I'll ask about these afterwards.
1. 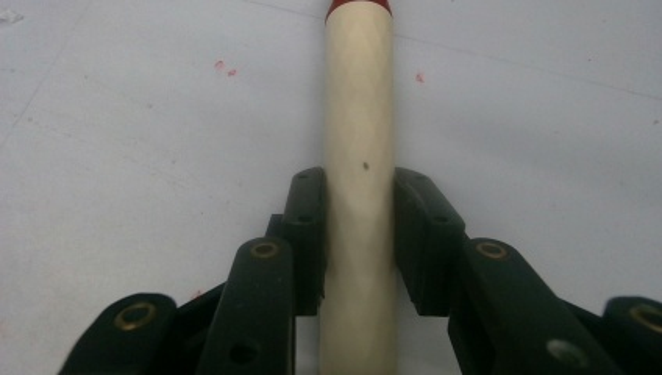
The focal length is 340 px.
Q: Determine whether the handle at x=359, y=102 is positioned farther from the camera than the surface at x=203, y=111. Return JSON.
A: {"value": false}
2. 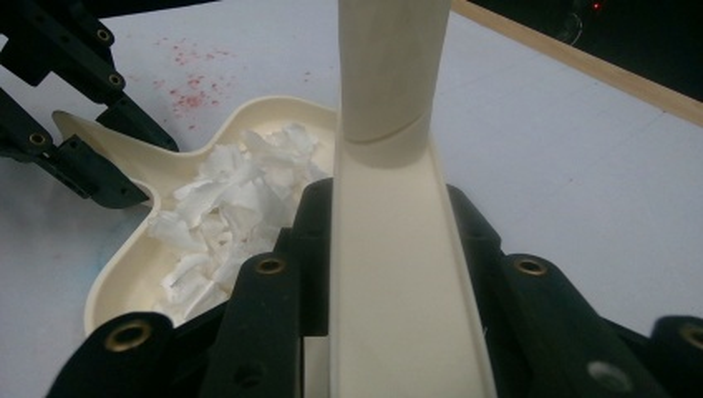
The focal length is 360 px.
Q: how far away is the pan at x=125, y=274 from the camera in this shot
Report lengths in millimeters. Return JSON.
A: {"value_mm": 154}
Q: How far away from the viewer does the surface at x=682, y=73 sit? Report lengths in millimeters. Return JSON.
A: {"value_mm": 1291}
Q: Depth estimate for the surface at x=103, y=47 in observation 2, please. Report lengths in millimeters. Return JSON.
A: {"value_mm": 177}
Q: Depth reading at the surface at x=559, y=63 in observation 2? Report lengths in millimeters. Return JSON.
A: {"value_mm": 350}
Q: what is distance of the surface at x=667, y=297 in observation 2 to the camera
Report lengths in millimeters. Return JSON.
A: {"value_mm": 180}
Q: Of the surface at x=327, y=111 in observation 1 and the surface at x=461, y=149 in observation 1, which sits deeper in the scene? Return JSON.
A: {"value": "surface at x=461, y=149 in observation 1"}
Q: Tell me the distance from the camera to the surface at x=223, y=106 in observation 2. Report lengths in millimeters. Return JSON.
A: {"value_mm": 266}
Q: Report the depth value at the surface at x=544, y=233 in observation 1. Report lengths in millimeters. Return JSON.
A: {"value_mm": 112}
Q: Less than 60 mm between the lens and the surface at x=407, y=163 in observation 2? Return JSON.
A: {"value": false}
